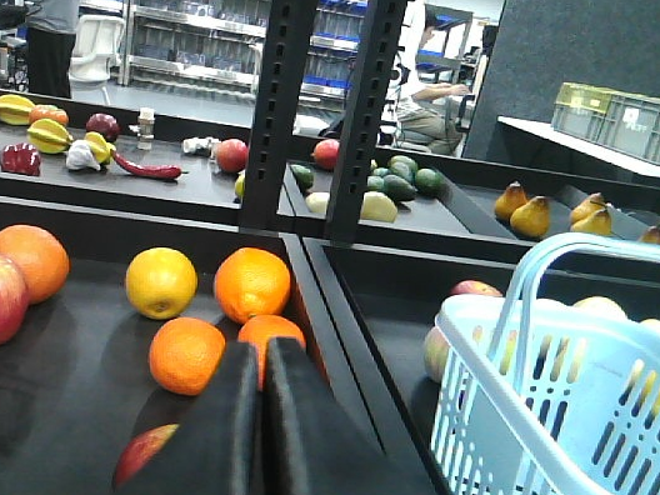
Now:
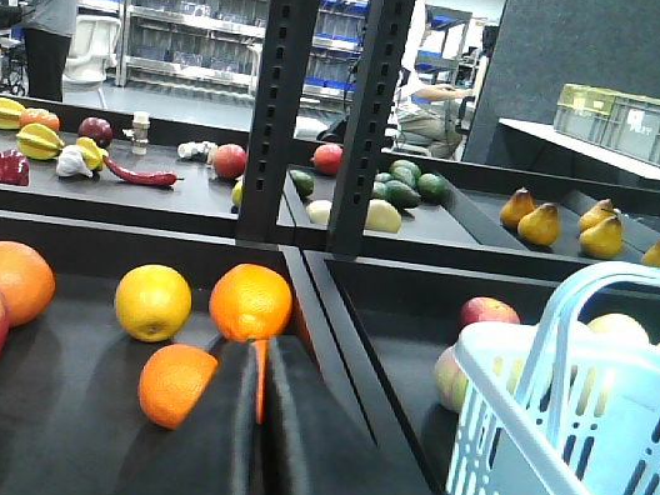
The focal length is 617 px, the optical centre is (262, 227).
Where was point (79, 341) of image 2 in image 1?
[92, 318]
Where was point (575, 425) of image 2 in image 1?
[549, 391]
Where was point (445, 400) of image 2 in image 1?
[433, 373]
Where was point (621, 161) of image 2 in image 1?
[618, 159]
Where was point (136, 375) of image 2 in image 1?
[147, 346]
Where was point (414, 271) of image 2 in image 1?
[407, 257]
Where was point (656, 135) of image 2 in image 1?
[651, 133]
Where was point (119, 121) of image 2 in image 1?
[125, 118]
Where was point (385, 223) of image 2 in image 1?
[381, 213]
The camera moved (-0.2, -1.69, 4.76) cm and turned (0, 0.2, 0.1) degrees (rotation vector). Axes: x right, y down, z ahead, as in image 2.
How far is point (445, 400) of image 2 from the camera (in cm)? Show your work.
In image 1: (433, 373)
Lens distortion: small
Without the rotation = (433, 373) rotated by (0, -0.2, -0.1) degrees = (431, 373)
Disparity in y = 373 - 400 = -27 px
Pixels from centre = 373 - 227 = 146 px
Depth = (focal length · move down - pixels from centre · move ahead) / disparity = (617 · (-1.69) - 146 · 4.76) / (-27) = (-1042.73 - 694.96) / (-27) = -1737.69 / (-27) = 64.4 cm
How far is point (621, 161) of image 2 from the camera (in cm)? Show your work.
In image 1: (618, 159)
Lens distortion: small
Without the rotation = (618, 159) rotated by (0, -0.2, -0.1) degrees = (615, 159)
Disparity in x = 615 - 621 = -6 px, too small to triangulate
Depth ≈ 230.5 cm
